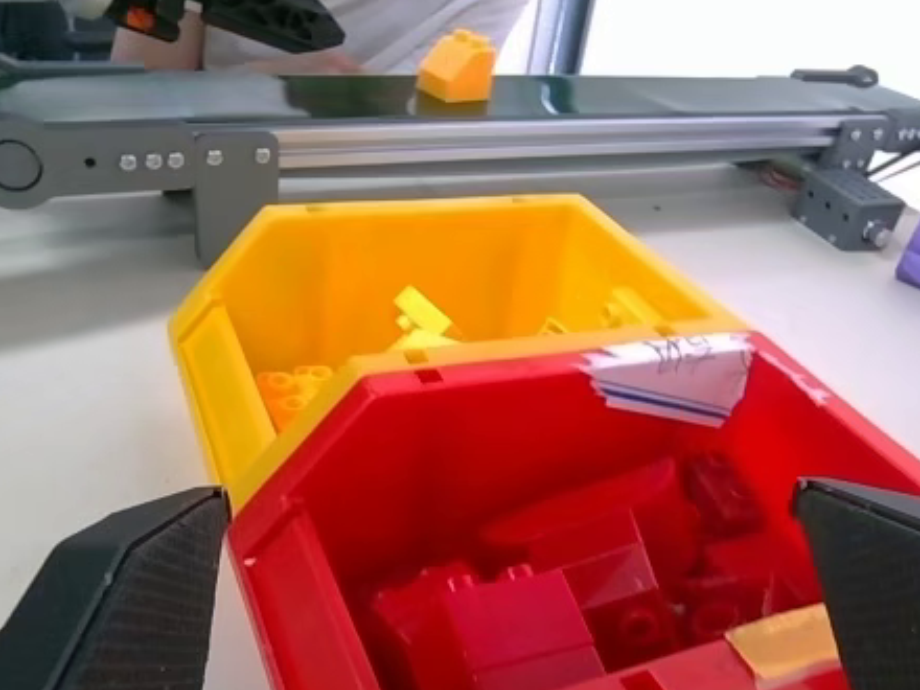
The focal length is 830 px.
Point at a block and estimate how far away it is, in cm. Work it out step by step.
Position in the image: (458, 63)
Endpoints: (422, 59), (494, 73)
Span in pixels = √((494 - 422)² + (73 - 59)²) = 73 px
Actual span ≈ 4.3 cm
Distance = focal length × actual span / span in pixels = 830 × 4.3 / 73 = 48.9 cm
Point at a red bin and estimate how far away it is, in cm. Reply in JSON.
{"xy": [467, 611], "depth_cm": 17.1}
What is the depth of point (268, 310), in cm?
30.5
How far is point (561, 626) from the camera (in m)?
0.18
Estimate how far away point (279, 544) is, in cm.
20.8
